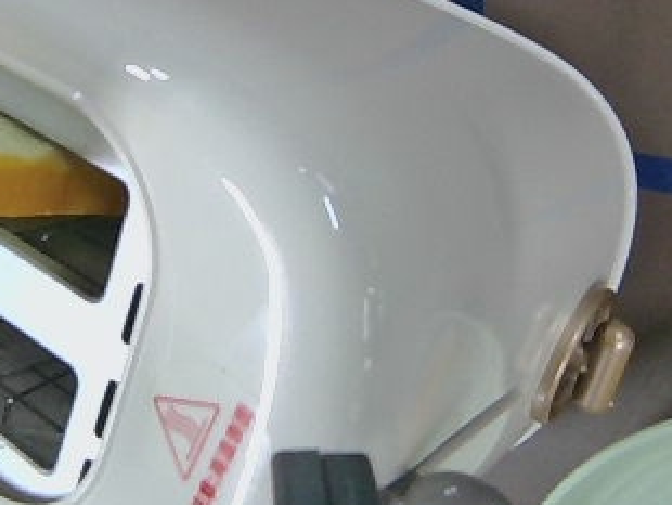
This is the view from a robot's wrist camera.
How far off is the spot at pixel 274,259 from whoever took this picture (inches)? I'd say 6.6 in.
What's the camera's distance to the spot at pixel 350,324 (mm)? 169 mm from the camera.
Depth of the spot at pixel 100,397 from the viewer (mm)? 200 mm, roughly.
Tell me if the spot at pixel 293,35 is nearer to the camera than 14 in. yes
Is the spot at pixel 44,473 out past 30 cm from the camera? no
